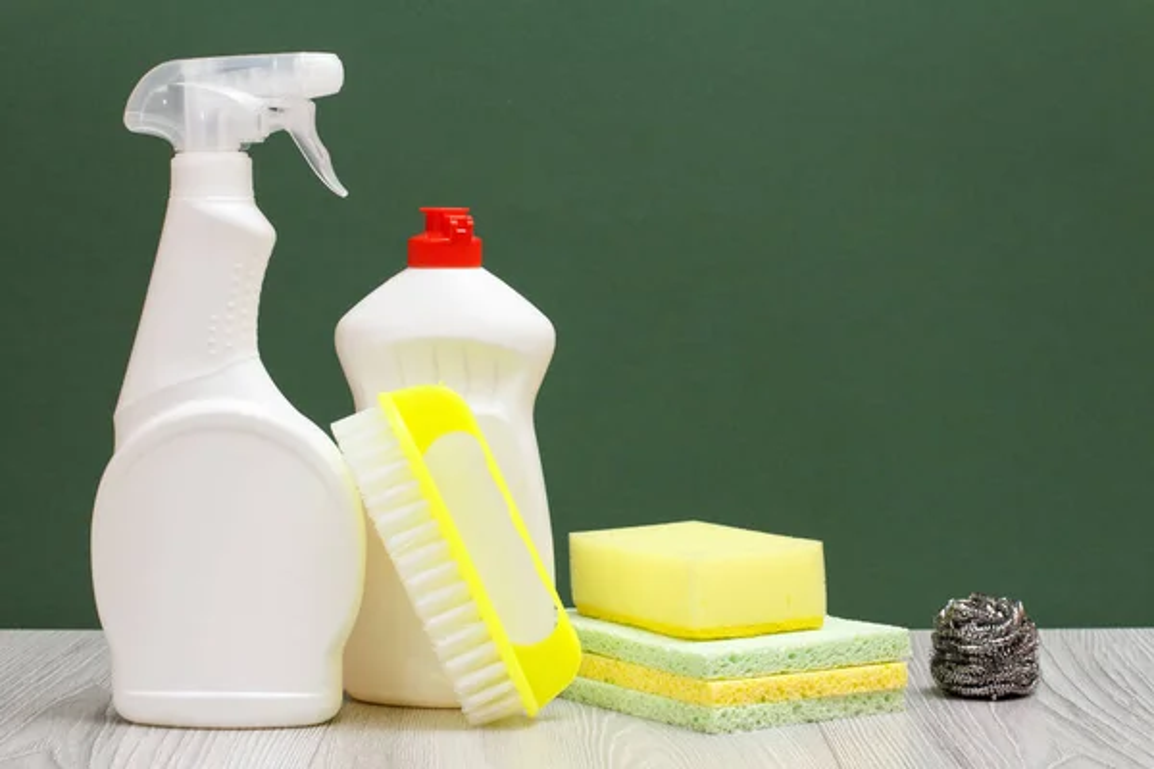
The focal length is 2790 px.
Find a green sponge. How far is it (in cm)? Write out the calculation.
Pixel: (731, 714)
Edge pixels: (562, 694), (901, 710)
Apparent size = sqrt((901 - 562)^2 + (710 - 694)^2) = 339 px
Physical size ≈ 13.9 cm
Depth = focal length * physical size / apparent size = 2790 * 13.9 / 339 = 114.4 cm
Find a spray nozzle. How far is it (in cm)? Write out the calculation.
Pixel: (239, 104)
Edge pixels: (129, 102), (337, 91)
Apparent size = sqrt((337 - 129)^2 + (102 - 91)^2) = 208 px
Physical size ≈ 8.5 cm
Depth = focal length * physical size / apparent size = 2790 * 8.5 / 208 = 114.0 cm
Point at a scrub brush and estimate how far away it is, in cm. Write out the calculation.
Pixel: (460, 550)
Edge pixels: (387, 393), (533, 716)
Apparent size = sqrt((533 - 387)^2 + (716 - 393)^2) = 354 px
Physical size ≈ 14.1 cm
Depth = focal length * physical size / apparent size = 2790 * 14.1 / 354 = 111.1 cm
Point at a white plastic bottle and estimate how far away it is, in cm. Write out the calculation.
Pixel: (220, 435)
Edge pixels: (220, 60), (225, 723)
Apparent size = sqrt((225 - 220)^2 + (723 - 60)^2) = 663 px
Physical size ≈ 26.9 cm
Depth = focal length * physical size / apparent size = 2790 * 26.9 / 663 = 113.2 cm
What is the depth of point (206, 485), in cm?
112.9
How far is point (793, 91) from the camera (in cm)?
141.2
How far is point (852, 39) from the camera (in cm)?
141.3
